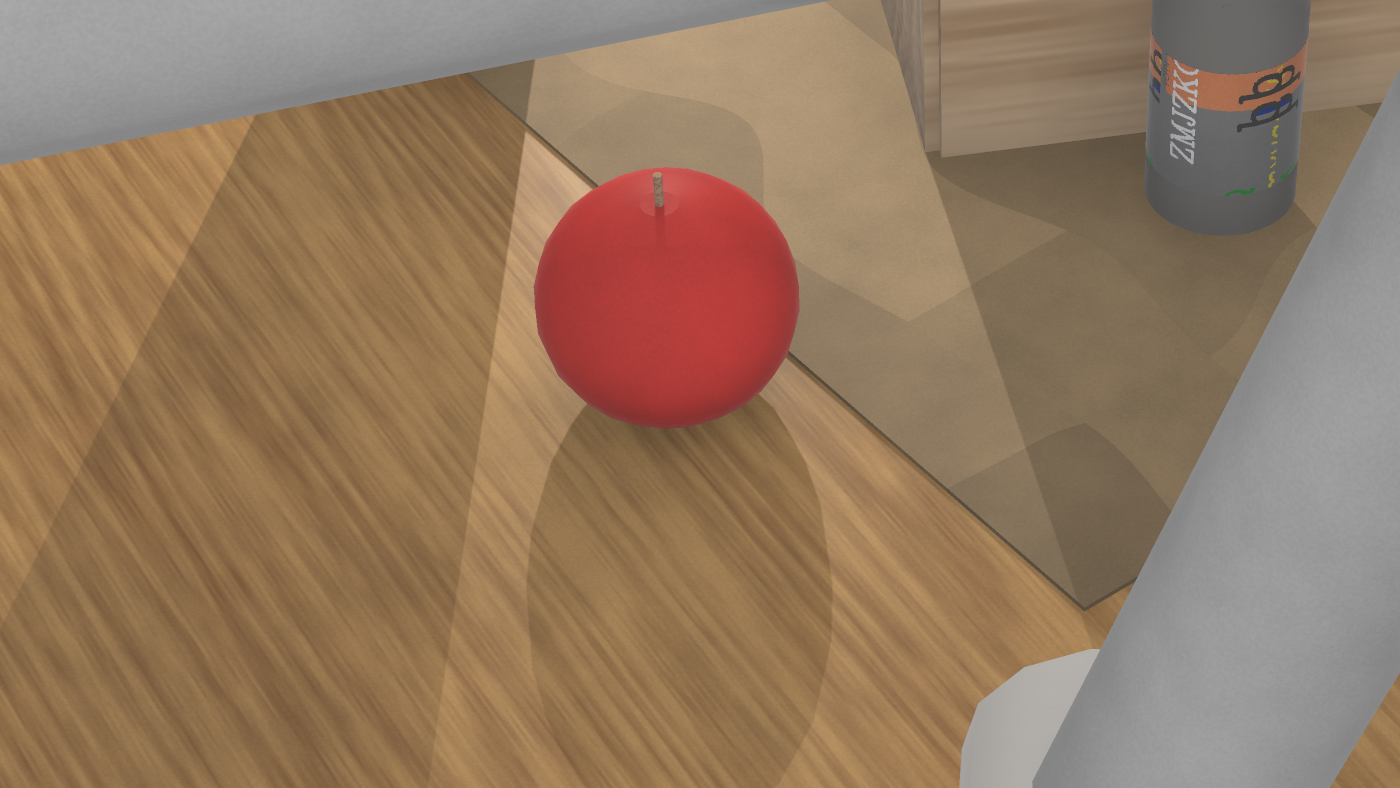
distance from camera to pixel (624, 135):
108.8cm
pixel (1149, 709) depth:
68.2cm
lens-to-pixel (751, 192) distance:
106.5cm
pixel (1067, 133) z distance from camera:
107.2cm
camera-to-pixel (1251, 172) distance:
102.4cm
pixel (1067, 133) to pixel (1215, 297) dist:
8.2cm
